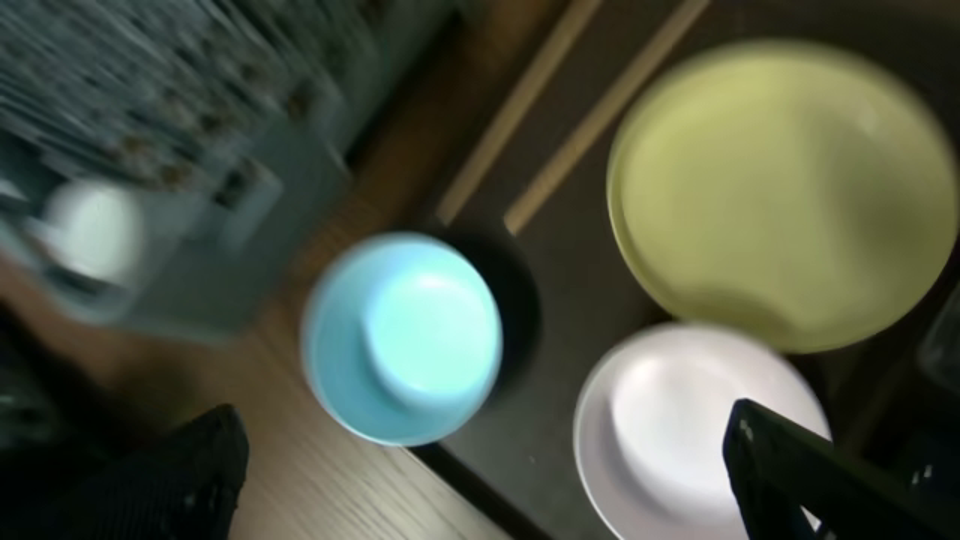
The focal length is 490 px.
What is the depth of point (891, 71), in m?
0.306
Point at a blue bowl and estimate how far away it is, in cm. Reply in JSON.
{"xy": [401, 317], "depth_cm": 33.1}
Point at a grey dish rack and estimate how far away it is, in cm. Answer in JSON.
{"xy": [237, 179], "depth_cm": 29.2}
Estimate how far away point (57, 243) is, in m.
0.296
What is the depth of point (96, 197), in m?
0.292
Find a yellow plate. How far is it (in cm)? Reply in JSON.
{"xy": [782, 180], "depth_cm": 30.3}
